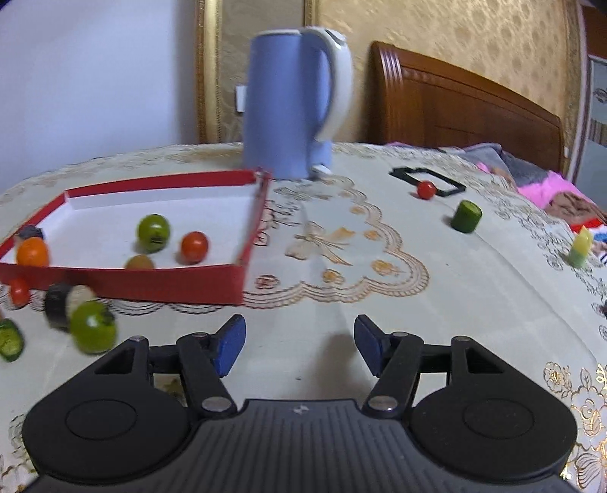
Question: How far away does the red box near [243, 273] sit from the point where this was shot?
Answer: 189 millimetres

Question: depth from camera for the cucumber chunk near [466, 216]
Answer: 288 millimetres

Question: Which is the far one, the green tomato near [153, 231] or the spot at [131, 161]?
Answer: the spot at [131, 161]

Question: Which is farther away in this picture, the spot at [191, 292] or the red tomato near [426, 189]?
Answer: the red tomato near [426, 189]

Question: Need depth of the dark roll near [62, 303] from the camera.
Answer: 143 millimetres

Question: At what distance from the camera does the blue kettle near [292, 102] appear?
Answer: 359 millimetres

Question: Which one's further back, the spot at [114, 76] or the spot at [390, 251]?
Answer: the spot at [114, 76]

